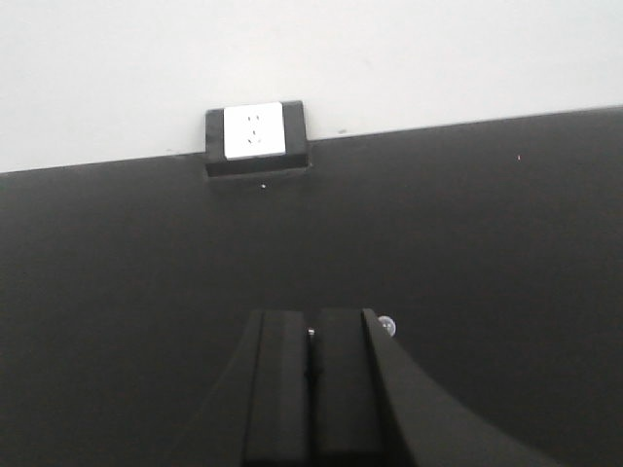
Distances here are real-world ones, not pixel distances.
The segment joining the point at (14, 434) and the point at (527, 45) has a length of 0.760 m.
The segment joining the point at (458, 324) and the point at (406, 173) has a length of 0.274 m.
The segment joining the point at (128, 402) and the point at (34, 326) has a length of 0.154 m.
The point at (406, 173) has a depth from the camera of 0.649 m.
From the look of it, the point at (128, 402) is 0.389 m from the camera.
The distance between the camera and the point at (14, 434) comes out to 0.374 m.
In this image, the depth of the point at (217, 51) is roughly 0.683 m.
